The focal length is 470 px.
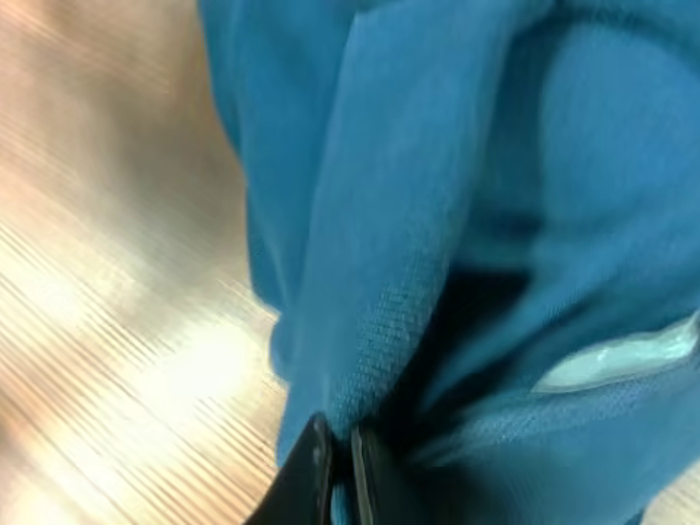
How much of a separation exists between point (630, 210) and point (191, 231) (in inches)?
8.67

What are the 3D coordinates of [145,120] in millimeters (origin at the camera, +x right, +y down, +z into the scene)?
(-121, -84, 278)

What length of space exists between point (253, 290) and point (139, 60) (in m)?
0.152

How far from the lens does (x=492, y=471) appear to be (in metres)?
0.172

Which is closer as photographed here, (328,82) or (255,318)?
(328,82)

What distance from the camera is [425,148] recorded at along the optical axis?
0.155 m

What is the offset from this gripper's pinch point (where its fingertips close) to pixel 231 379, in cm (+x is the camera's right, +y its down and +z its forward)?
(-6.8, 3.3, 17.7)

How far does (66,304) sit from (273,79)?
20.3 cm

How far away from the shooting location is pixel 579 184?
0.188 m

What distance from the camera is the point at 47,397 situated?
317 mm

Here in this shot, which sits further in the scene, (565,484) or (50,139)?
(50,139)

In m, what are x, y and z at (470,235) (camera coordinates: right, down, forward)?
(0.050, -0.011, 0.197)

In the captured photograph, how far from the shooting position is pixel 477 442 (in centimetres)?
17.1

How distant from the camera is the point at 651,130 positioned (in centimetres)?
18.1

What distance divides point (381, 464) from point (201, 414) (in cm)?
23.8

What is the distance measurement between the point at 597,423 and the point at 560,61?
0.462ft

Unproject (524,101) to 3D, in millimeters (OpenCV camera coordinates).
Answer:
(70, -65, 188)

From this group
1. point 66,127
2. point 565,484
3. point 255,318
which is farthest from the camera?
point 66,127

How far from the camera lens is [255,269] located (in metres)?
0.260

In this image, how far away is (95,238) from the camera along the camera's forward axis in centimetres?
29.5

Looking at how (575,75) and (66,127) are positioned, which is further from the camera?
(66,127)

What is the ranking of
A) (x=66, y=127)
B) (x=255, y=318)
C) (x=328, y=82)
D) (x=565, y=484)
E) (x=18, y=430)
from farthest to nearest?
(x=18, y=430) → (x=66, y=127) → (x=255, y=318) → (x=328, y=82) → (x=565, y=484)

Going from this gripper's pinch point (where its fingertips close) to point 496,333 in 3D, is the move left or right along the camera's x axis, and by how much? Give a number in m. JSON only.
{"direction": "right", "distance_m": 0.058}

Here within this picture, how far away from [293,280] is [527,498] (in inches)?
5.31

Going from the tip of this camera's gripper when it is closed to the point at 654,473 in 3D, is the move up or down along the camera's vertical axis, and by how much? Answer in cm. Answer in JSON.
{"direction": "down", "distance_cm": 4.9}

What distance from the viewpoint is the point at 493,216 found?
0.196 metres

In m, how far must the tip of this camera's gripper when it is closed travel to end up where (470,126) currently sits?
0.110
